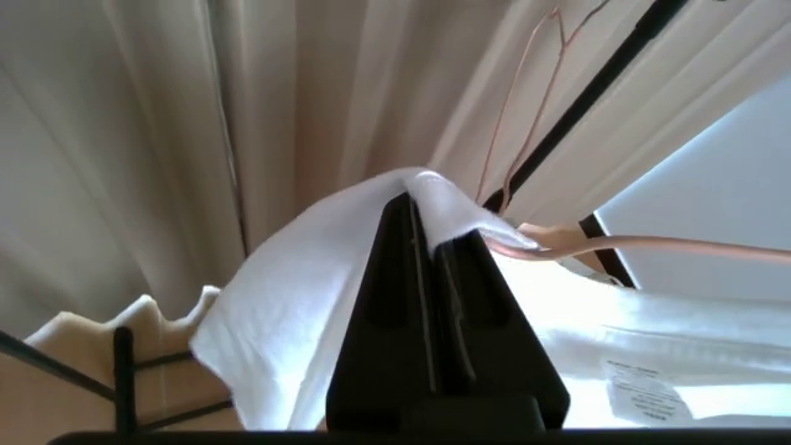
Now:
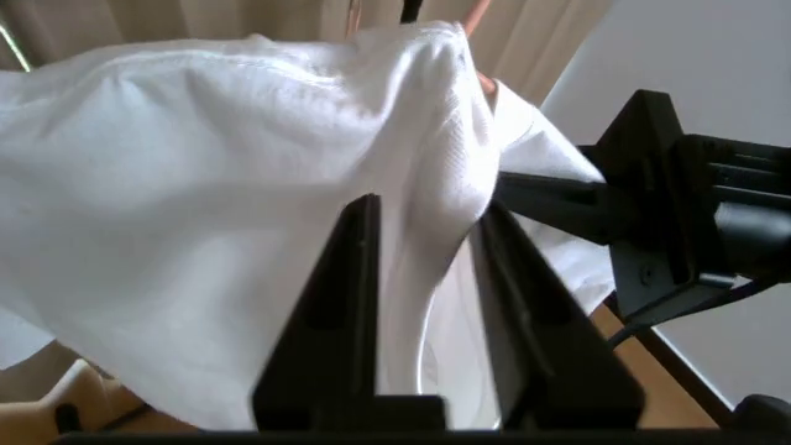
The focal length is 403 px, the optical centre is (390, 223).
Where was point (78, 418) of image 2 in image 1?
[132, 346]
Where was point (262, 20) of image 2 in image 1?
[434, 17]
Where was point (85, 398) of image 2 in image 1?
[143, 330]
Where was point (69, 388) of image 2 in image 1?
[132, 316]
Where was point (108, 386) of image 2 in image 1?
[165, 325]
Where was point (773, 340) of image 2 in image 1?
out of view
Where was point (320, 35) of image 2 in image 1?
[483, 44]
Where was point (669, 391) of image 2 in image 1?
out of view
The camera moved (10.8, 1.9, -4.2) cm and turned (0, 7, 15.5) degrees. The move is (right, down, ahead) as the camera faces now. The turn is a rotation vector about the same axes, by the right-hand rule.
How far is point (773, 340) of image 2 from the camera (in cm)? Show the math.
Match in image 1: out of view, so can't triangulate
Depth ≈ 114.0 cm
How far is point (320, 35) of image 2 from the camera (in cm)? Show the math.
Match in image 1: (483, 44)
Lens distortion: small
Without the rotation = (483, 44) rotated by (0, -7, -15.5) degrees = (383, 35)
Shift in x = 383 - 320 = 63 px
Pixels from centre = 383 - 390 = -7 px
Depth = (focal length × move right - pixels from centre × move ahead) / shift = (403 × 10.8 - (-7) × (-4.2)) / 63 = (4352.4 - 29.4) / 63 = 4323 / 63 = 68.6 cm
